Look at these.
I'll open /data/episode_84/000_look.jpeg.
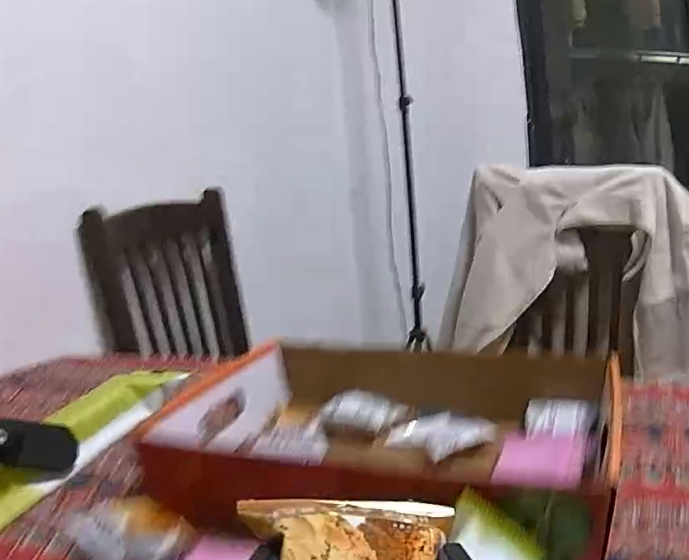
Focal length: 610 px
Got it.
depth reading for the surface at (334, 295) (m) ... 2.0
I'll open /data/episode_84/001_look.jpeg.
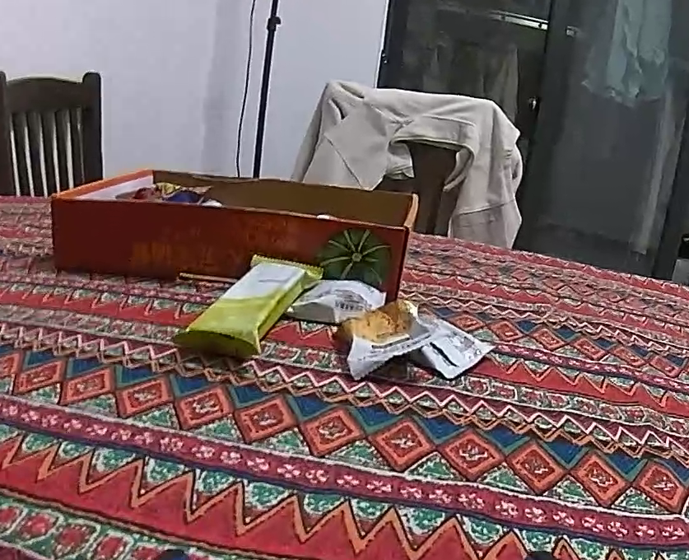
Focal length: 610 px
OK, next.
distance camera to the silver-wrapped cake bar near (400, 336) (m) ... 0.4
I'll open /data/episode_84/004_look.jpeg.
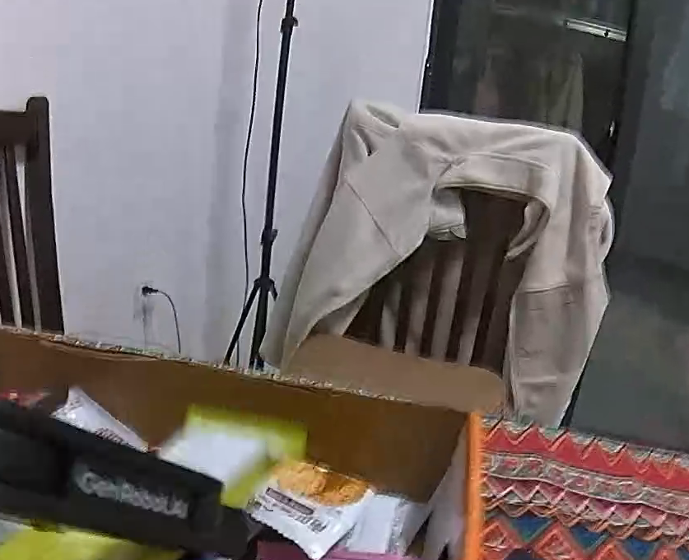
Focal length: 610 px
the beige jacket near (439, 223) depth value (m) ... 1.1
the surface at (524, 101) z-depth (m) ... 1.8
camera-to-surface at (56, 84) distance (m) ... 1.1
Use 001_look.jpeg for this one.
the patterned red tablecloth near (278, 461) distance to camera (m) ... 0.3
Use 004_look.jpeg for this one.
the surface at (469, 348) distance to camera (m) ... 1.1
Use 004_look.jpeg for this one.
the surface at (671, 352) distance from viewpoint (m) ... 1.8
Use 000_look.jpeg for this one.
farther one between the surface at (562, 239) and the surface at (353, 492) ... surface at (562, 239)
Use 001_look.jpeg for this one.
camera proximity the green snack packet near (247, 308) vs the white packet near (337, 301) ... green snack packet
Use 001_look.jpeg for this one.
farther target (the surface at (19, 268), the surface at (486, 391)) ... surface at (19, 268)
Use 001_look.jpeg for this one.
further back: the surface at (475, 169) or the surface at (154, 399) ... surface at (475, 169)
